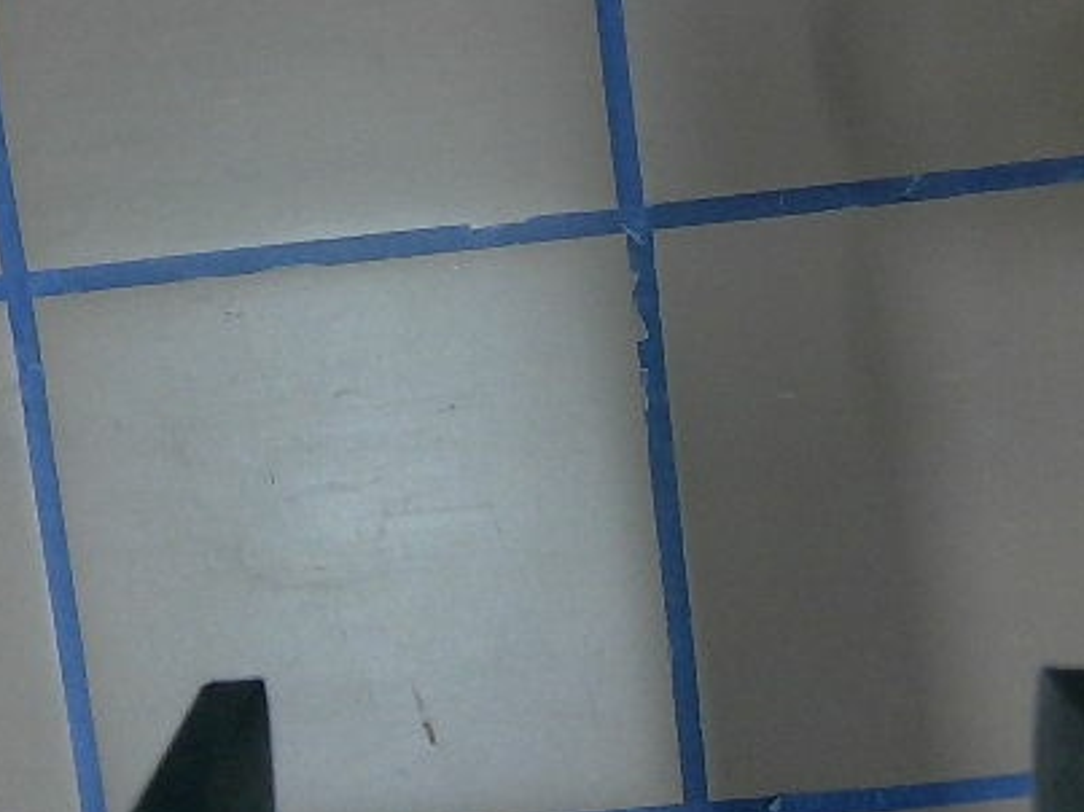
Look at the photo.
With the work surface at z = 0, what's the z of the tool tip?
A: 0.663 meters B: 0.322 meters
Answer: B: 0.322 meters
